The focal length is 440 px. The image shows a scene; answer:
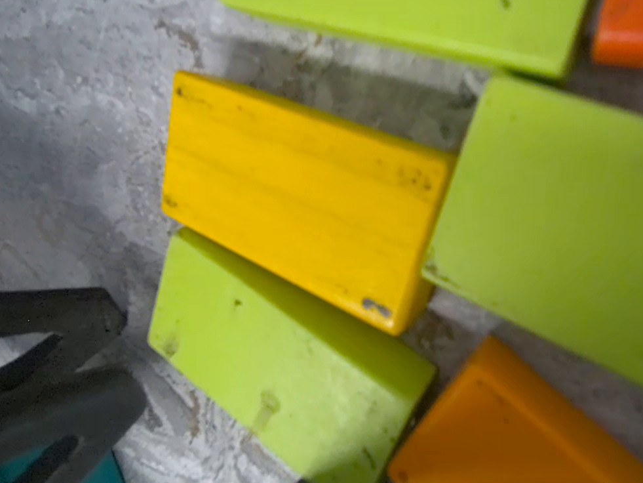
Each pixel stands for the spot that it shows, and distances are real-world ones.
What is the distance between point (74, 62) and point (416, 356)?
117 millimetres

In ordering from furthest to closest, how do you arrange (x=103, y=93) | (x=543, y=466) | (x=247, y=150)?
(x=103, y=93), (x=247, y=150), (x=543, y=466)

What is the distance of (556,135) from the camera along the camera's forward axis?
0.186ft

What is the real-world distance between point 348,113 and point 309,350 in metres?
0.044

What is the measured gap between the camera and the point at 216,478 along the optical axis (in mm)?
124

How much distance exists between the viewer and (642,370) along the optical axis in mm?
54

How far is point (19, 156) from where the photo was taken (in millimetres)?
149

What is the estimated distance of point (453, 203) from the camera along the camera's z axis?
65 millimetres

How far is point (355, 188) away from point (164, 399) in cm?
9.2

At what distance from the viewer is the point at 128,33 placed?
0.378 ft

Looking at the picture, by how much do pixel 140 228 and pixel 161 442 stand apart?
60mm

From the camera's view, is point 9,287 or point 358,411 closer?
point 358,411

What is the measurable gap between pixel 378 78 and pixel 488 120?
29 millimetres

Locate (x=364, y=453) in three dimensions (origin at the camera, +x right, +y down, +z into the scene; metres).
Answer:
(0.008, 0.037, 0.080)

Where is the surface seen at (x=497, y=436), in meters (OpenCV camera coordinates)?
(0.028, 0.029, 0.067)

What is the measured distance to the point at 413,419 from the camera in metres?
0.086

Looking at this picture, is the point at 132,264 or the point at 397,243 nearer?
the point at 397,243

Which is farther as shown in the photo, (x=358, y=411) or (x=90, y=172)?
(x=90, y=172)

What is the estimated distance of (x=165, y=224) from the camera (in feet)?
0.390

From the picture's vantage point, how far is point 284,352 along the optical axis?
87 mm

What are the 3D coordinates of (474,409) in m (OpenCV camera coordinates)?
(0.025, 0.025, 0.068)

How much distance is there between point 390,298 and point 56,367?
0.104 meters

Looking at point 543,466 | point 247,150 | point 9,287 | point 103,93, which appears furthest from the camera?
point 9,287
